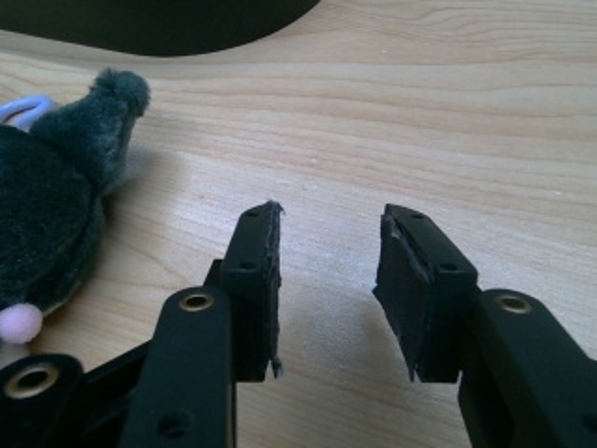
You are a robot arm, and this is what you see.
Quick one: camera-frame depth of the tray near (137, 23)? Around 0.17 m
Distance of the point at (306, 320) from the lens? Around 0.12 m
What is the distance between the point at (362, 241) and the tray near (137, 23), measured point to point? Around 0.13 m
